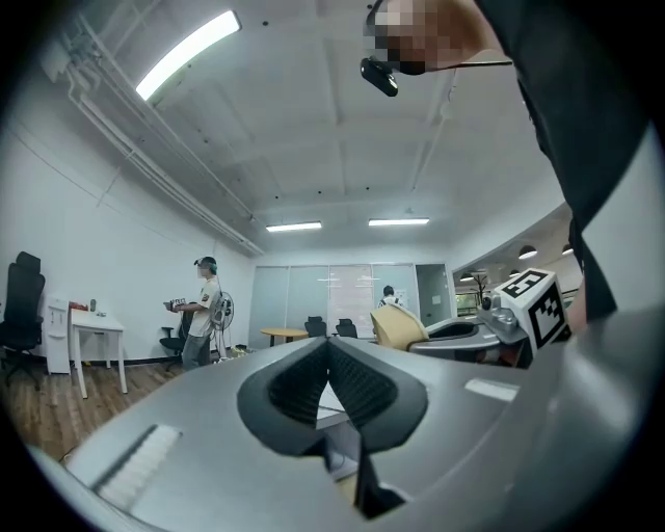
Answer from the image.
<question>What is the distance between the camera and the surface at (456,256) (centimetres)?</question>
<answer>roughly 393.5 centimetres</answer>
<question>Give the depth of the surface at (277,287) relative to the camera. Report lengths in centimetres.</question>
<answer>roughly 470.2 centimetres</answer>
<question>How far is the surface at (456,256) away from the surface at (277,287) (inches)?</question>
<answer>roughly 218.7 inches</answer>
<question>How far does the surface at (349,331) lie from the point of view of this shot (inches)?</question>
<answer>roughly 141.5 inches</answer>
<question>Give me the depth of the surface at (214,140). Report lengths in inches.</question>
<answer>roughly 82.4 inches</answer>
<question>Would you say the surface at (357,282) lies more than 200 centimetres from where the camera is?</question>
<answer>yes</answer>
